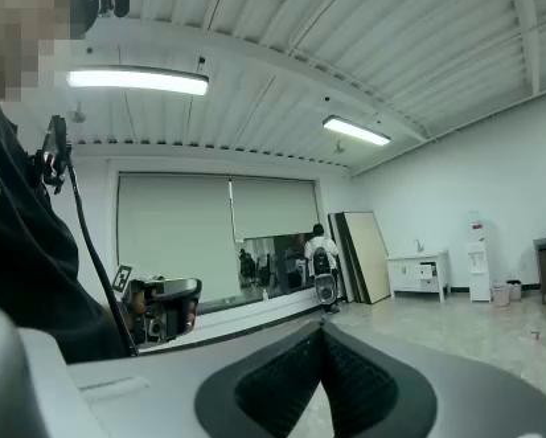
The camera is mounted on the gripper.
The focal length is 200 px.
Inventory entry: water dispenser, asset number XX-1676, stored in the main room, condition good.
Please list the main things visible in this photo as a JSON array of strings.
["person in dark clothing", "handheld device", "black and grey gripper", "ceiling lights", "window with roller blinds", "person wearing a backpack", "leaning panels", "white sink cabinet", "water dispenser", "pink bin"]

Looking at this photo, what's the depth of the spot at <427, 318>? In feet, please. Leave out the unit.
6.3

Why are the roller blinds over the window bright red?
They are not red; they are pale grey-green.

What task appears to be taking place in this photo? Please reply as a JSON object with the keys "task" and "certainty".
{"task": "a person in dark clothing is holding a handheld device, but the exact task is unclear", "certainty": "low"}

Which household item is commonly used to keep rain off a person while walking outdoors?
An umbrella.

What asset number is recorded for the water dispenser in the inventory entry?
XX-1676

